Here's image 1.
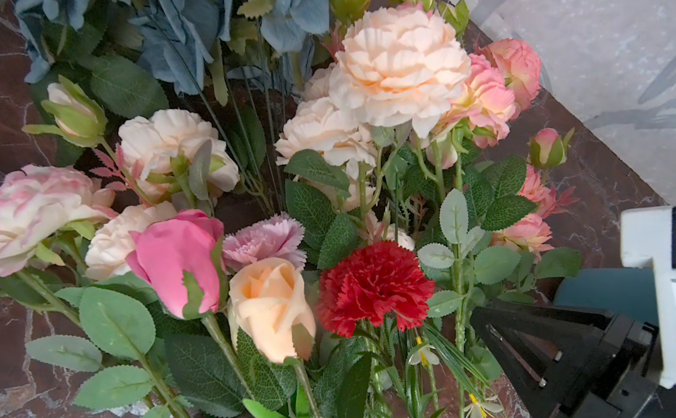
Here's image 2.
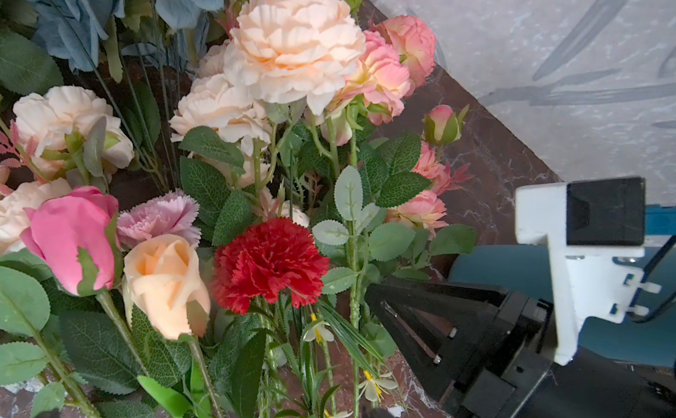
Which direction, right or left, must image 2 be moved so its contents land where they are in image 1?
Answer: right
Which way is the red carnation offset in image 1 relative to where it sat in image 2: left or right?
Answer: right
